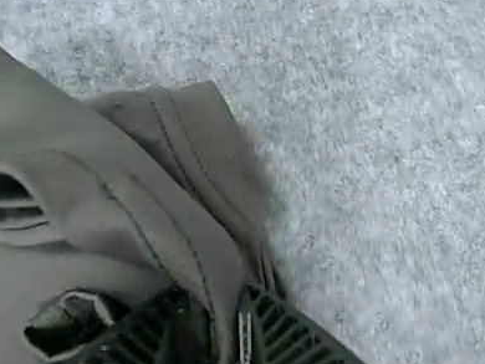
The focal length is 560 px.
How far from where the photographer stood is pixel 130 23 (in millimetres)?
237

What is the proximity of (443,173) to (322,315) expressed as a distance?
8.8 centimetres

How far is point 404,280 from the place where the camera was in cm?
24.0

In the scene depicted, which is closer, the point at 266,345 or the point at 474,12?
the point at 266,345

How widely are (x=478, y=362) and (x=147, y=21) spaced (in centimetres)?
20.1

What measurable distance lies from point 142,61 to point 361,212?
112 millimetres

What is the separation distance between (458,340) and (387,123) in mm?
99

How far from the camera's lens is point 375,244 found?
9.46 inches

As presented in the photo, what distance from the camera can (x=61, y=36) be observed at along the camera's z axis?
0.229 meters

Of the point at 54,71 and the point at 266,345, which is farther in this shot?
the point at 54,71

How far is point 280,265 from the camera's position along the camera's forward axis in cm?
22.8

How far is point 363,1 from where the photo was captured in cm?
27.0

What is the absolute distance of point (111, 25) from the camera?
0.235 m

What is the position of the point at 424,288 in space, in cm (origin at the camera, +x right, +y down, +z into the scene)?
(7.8, 4.6, 24.1)

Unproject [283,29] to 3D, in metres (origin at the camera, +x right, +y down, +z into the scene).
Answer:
(0.018, -0.068, 0.255)

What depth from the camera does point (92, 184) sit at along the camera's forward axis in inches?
5.52

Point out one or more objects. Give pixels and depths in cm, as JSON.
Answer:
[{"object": "olive shirt", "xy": [20, 273], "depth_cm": 16.5}]

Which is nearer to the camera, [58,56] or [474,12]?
[58,56]
